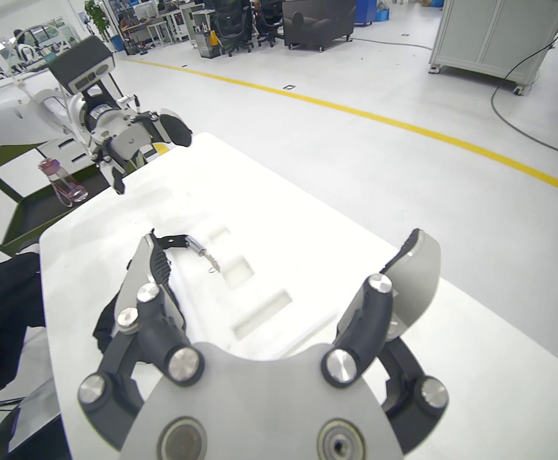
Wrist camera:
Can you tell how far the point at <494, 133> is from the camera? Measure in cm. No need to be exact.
140 cm
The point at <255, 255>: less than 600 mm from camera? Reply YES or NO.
YES
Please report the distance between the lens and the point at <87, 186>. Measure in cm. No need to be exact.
98 cm
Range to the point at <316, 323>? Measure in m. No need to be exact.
0.29 m
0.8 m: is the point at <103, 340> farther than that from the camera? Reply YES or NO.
NO
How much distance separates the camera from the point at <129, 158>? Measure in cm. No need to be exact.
30 cm
